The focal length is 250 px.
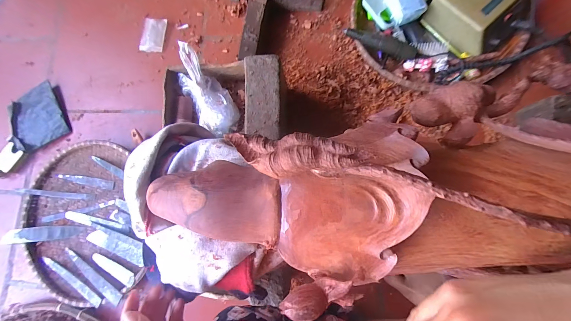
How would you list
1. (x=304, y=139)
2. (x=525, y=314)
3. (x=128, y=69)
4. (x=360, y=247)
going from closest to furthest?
(x=525, y=314)
(x=304, y=139)
(x=360, y=247)
(x=128, y=69)

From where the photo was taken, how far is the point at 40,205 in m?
0.554

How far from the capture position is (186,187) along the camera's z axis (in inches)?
8.93

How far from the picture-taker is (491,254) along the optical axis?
23.5 cm

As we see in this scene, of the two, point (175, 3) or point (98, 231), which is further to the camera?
point (175, 3)

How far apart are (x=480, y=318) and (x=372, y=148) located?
13.6 centimetres

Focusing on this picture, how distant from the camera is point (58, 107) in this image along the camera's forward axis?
0.589 metres

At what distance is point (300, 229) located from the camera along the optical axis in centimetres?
21.1

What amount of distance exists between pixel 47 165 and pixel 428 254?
0.743 m

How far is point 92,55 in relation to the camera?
0.588 meters

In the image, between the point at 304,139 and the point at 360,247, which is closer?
the point at 304,139

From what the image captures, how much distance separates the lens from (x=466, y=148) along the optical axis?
24.5 cm

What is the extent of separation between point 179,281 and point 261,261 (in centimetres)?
9.4

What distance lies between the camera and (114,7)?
603 millimetres

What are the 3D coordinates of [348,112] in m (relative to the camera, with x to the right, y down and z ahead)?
(0.130, -0.100, 0.511)

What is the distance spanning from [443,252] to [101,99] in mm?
721

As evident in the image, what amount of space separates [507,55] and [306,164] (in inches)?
22.17

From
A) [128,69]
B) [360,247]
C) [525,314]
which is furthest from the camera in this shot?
[128,69]

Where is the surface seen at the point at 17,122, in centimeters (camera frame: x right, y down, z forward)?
(-62.5, -8.8, 57.3)

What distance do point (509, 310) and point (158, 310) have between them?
1.093ft

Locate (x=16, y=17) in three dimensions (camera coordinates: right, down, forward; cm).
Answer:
(-70.9, -37.6, 64.7)

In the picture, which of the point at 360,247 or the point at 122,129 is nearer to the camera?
the point at 360,247

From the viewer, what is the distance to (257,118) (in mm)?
402
